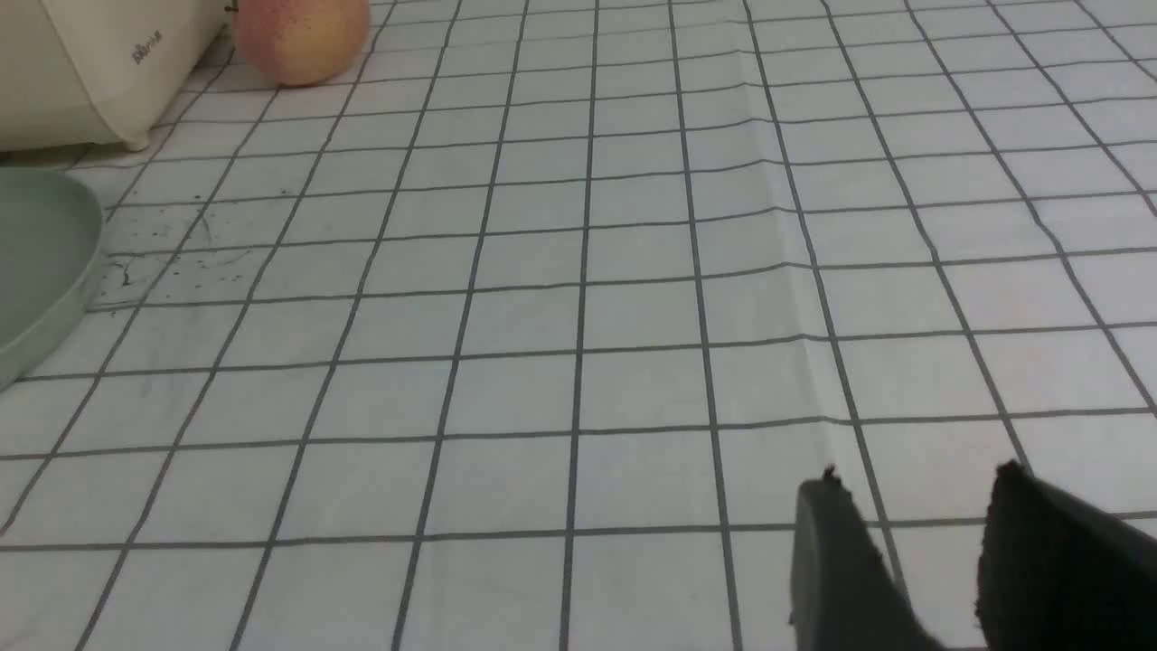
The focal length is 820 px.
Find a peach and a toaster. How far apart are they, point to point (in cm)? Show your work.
Peach: pixel (304, 35), depth ≈ 46.5 cm
Toaster: pixel (91, 72), depth ≈ 40.6 cm
Offset across the image ≈ 9.3 cm
Depth offset = 46.5 - 40.6 = 5.9 cm
Total distance = √(offset across the image² + depth offset²) = √(9.3² + 5.9²) = 11.0 cm
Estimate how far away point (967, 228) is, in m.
0.323
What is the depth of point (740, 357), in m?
0.293
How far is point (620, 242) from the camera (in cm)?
35.1
